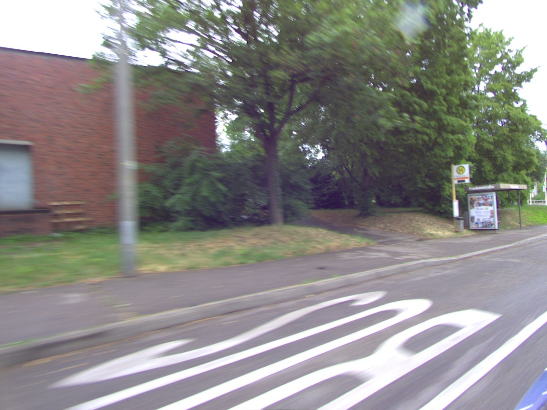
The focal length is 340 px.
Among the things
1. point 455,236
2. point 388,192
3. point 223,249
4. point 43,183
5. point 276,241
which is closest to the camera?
point 223,249

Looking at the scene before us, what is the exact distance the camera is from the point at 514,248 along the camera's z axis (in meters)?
11.7

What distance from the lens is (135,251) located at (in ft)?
27.2

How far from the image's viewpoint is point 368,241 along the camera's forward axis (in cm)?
1244

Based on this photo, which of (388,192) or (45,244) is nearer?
(45,244)

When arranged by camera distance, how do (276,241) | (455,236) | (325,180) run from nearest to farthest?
(276,241) → (455,236) → (325,180)

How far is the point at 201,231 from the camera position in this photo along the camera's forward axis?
11.4 metres

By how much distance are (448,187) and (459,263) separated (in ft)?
36.4

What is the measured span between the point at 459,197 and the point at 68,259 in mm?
19140

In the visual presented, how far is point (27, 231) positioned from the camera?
10.7m

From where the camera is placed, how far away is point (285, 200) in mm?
14638

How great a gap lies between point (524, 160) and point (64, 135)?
2977 centimetres

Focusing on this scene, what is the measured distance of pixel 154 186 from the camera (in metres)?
12.9

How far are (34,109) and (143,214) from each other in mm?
4990

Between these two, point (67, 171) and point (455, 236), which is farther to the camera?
point (455, 236)

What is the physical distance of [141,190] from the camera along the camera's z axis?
1225 cm

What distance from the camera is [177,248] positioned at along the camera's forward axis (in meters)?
8.94

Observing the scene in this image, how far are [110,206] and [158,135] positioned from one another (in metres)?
3.44

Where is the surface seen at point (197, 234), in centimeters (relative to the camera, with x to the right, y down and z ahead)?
(-240, 90, 1078)

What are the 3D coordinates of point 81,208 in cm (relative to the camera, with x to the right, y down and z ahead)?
(-701, 13, 1262)

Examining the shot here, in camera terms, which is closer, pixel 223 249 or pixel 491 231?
pixel 223 249

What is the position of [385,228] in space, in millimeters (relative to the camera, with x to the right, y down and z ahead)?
(5784, 1150, 17311)

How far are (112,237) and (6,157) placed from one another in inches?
176
